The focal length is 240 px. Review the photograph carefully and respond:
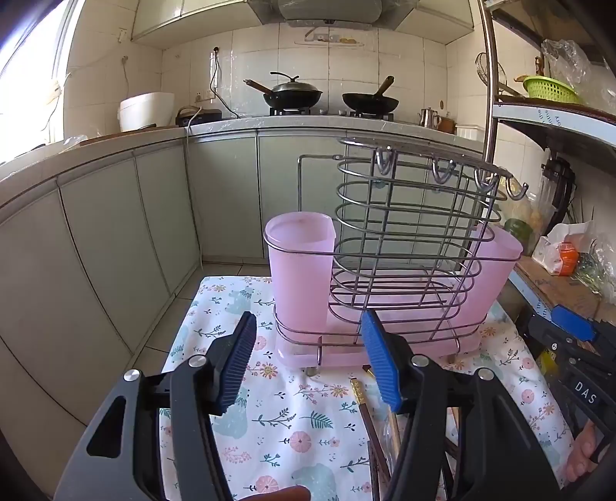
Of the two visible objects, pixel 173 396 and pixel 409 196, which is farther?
pixel 409 196

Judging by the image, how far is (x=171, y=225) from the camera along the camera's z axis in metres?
0.925

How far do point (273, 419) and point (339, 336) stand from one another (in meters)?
0.116

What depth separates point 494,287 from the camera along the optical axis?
0.640 ft

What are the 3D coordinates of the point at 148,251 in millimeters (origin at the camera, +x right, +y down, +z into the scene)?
(-618, -13, 768)

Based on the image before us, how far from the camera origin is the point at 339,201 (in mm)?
1058

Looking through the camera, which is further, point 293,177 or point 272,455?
point 293,177

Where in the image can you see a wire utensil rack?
(404, 239)

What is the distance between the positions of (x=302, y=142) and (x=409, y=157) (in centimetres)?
47.5

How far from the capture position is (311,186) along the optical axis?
1028 mm

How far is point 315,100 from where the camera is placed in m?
1.081

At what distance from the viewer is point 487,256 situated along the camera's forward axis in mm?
187

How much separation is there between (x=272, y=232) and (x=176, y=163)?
3.257 feet

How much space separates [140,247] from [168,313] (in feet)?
1.123

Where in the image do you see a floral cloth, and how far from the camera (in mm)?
(300, 424), 189 mm

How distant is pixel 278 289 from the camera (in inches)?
8.02

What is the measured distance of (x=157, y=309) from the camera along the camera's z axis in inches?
32.62

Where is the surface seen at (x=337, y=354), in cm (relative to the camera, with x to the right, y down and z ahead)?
(3.0, 10.6, 23.4)

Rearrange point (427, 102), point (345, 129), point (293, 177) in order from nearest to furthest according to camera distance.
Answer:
point (345, 129) < point (293, 177) < point (427, 102)
